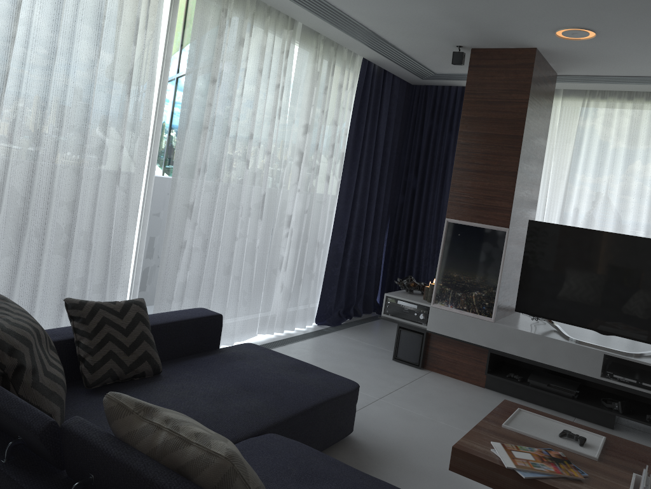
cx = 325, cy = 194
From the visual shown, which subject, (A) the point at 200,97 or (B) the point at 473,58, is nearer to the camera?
(A) the point at 200,97

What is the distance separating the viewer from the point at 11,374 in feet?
5.91

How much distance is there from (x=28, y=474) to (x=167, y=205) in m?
2.47

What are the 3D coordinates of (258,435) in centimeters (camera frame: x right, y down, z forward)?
(-27, 98, 229)

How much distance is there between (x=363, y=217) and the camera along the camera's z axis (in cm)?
566

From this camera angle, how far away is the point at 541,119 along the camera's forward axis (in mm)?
4561

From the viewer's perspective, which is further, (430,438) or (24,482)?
(430,438)

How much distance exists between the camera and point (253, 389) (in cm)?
264

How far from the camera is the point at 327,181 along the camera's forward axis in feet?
16.6

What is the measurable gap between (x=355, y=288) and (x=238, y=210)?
2.02 metres

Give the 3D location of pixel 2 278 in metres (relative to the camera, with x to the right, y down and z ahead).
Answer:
(-1.63, 0.43, 2.84)

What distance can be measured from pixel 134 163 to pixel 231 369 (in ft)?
4.55

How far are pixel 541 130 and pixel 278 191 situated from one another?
221 centimetres

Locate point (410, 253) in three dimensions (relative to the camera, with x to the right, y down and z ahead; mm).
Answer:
(917, 634, 6070)

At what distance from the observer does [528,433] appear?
8.33 feet

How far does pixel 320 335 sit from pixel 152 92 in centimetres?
262

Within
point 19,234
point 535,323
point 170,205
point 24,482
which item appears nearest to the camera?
point 24,482

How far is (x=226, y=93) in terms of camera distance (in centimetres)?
391

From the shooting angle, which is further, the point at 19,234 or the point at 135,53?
the point at 135,53

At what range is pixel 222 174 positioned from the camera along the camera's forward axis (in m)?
4.01

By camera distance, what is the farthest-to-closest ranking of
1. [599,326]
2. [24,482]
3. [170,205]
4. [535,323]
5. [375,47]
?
1. [375,47]
2. [535,323]
3. [599,326]
4. [170,205]
5. [24,482]

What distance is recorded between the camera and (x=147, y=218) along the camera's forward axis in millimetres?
3631

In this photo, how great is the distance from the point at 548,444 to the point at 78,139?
2779mm
